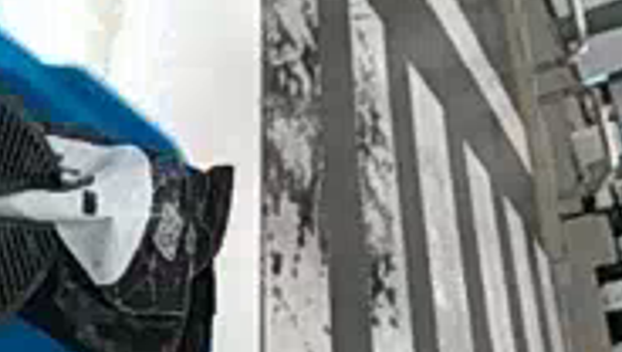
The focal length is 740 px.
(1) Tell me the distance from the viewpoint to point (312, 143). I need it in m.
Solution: Looks like 2.48 m.
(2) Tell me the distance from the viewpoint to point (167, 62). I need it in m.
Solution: Looks like 0.47 m.
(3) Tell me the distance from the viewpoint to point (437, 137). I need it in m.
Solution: Looks like 3.90 m.
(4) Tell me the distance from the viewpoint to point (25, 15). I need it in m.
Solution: Looks like 0.36 m.
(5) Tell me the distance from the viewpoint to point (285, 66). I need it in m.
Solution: Looks like 2.46 m.
